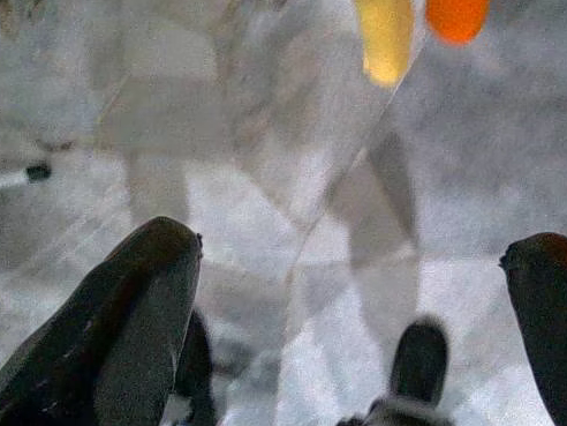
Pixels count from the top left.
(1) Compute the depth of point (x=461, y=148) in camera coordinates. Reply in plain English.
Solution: The image puts point (x=461, y=148) at a depth of 615 millimetres.
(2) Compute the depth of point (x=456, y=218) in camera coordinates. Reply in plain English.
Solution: The image puts point (x=456, y=218) at a depth of 611 millimetres.
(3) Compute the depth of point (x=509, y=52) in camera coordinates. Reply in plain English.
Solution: The image puts point (x=509, y=52) at a depth of 604 millimetres.
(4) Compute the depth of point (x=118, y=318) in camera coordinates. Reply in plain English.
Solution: The image puts point (x=118, y=318) at a depth of 67 millimetres.
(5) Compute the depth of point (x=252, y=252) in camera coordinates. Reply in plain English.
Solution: The image puts point (x=252, y=252) at a depth of 693 millimetres.
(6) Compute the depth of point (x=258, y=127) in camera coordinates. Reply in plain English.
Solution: The image puts point (x=258, y=127) at a depth of 705 millimetres.
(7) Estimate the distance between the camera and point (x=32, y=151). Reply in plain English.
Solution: From the viewpoint of this photo, point (x=32, y=151) is 853 millimetres away.
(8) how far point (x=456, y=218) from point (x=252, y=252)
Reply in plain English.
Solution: distance from point (x=456, y=218) to point (x=252, y=252) is roughly 293 millimetres
